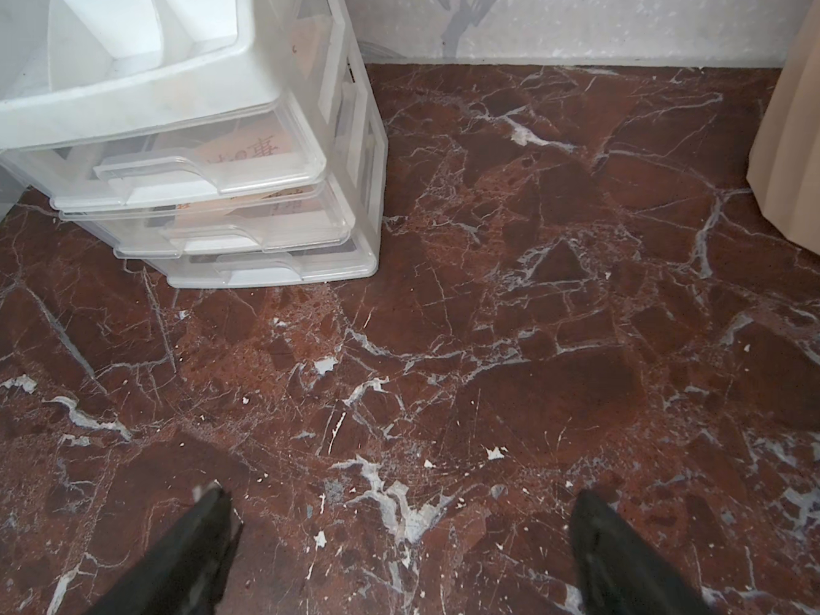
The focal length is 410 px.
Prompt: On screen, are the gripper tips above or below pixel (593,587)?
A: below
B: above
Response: B

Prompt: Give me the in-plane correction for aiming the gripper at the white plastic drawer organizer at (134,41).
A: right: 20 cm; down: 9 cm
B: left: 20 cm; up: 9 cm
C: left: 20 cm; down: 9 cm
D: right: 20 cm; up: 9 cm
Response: B

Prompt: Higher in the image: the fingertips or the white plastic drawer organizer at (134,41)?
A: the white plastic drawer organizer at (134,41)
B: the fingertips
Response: A

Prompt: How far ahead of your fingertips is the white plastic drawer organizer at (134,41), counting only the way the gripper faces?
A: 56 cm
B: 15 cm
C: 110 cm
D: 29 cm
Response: D

